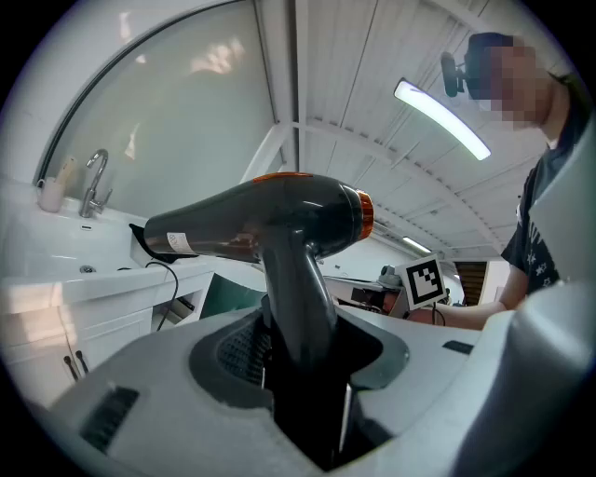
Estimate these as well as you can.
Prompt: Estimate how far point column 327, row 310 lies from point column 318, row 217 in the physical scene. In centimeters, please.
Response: 6.6 centimeters

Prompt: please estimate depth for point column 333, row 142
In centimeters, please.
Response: 196.1 centimeters

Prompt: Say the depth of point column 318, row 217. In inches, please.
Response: 4.1 inches

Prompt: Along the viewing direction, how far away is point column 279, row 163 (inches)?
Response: 95.1 inches

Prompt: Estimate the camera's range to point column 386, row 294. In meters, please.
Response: 0.180 meters

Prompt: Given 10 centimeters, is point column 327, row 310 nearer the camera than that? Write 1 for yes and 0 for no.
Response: 1

